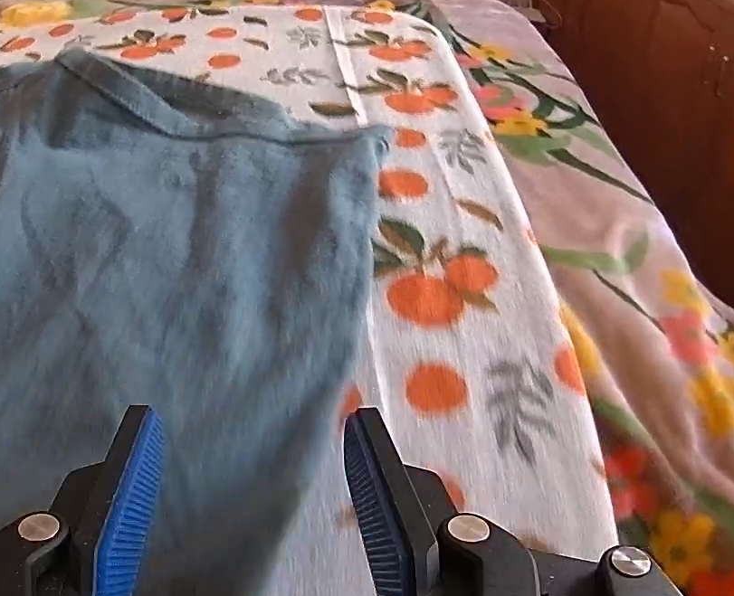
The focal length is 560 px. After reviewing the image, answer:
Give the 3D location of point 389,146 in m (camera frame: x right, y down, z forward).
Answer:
(0.012, -0.070, 0.255)

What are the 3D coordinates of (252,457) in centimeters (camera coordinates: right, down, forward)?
(-2.9, 4.3, 14.3)

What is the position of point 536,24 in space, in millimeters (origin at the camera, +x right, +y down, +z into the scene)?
(679, -998, 1857)

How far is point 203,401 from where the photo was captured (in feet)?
0.494

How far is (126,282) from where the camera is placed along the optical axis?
0.175m

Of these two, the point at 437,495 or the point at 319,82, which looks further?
the point at 319,82

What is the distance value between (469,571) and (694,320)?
0.617 meters

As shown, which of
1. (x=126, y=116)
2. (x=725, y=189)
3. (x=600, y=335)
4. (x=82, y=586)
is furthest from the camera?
(x=725, y=189)

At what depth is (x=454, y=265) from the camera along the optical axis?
0.208 m

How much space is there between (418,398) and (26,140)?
200 mm

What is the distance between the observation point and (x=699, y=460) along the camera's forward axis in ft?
1.456

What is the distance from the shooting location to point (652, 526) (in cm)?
41.2

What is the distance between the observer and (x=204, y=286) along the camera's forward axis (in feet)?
0.588

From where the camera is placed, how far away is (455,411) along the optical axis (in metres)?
0.165

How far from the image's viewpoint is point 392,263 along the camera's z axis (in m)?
0.205

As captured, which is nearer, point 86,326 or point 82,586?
point 82,586

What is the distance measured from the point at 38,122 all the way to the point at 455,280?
197 millimetres

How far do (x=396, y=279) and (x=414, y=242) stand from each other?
2.1 centimetres

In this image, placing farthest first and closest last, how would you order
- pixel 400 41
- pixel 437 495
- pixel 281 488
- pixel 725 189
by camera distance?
pixel 725 189 → pixel 400 41 → pixel 281 488 → pixel 437 495

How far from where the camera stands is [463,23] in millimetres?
1140

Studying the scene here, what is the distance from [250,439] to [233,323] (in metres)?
0.040

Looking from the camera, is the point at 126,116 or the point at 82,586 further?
the point at 126,116

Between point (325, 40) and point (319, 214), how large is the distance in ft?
0.644
